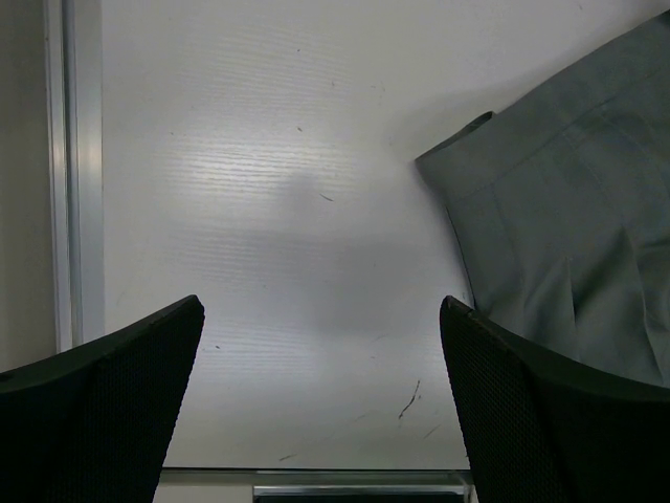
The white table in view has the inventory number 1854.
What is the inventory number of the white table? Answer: The white table's inventory number is 1854.
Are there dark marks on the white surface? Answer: Yes, a few small ones.
For this image, is the point @ 565,210 less than 600 mm away from the camera? Answer: Yes.
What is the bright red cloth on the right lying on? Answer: The cloth is dark grey, not red; it's on a white surface.
Quick one: depth of pixel 241,303? Answer: 340 mm.
Give me the range from the camera to pixel 116,460. Answer: 91 mm.
From this vantage point, how far off is pixel 98,103? Answer: 307 mm.
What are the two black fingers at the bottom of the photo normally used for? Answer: Gripping and picking things up.
